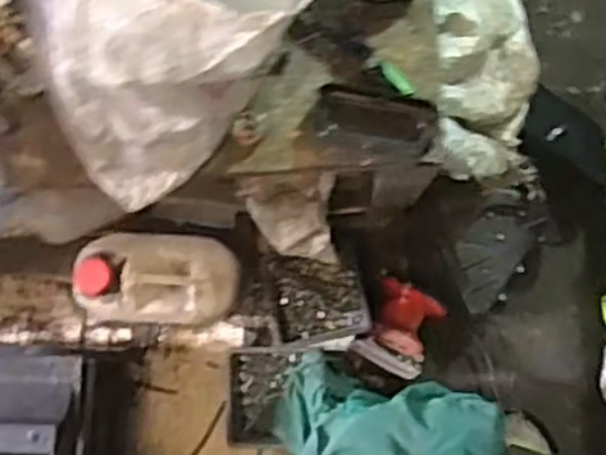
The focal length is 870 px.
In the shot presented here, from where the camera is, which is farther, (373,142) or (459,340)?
(459,340)

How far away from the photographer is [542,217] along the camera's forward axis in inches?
47.51

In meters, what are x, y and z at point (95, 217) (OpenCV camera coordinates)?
(-0.261, -0.015, 1.106)

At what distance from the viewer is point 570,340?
1292 mm

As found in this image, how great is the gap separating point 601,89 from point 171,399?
81.4 centimetres

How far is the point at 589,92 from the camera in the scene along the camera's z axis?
1345mm

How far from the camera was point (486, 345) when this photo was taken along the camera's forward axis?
1273 millimetres

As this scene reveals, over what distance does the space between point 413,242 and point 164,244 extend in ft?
1.20

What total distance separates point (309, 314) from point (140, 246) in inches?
10.08

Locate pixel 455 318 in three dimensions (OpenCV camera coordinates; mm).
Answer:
(224, 131, 1277)

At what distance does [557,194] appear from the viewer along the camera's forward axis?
1.34 m

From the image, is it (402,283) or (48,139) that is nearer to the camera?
(48,139)

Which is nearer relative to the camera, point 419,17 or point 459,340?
point 419,17

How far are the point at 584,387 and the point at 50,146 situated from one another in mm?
858

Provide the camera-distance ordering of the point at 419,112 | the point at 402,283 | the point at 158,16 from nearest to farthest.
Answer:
the point at 158,16, the point at 419,112, the point at 402,283

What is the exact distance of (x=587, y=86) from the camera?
4.562ft

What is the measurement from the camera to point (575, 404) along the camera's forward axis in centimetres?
127.3

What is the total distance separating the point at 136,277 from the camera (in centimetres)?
105.7

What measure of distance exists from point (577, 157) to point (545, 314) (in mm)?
253

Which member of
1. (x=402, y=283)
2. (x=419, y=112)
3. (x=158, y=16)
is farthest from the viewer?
(x=402, y=283)

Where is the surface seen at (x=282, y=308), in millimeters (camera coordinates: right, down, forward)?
(-27, 109, 1207)

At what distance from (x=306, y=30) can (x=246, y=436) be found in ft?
2.10

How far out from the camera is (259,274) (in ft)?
3.99
